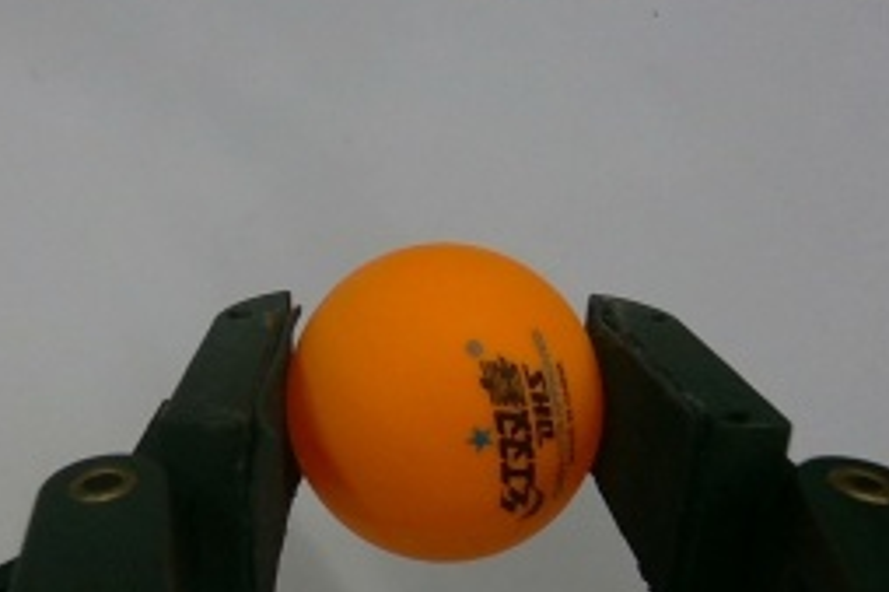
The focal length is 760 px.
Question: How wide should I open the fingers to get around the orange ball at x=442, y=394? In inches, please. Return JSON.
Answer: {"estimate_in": 1.4}

